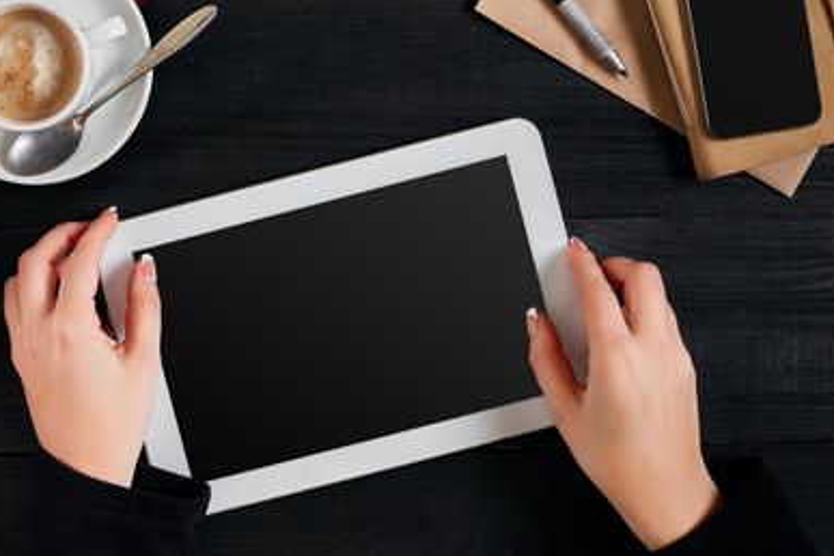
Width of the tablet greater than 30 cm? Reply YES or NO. NO
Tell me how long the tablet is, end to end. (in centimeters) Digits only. 24.1
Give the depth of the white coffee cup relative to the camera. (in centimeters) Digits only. 92.5
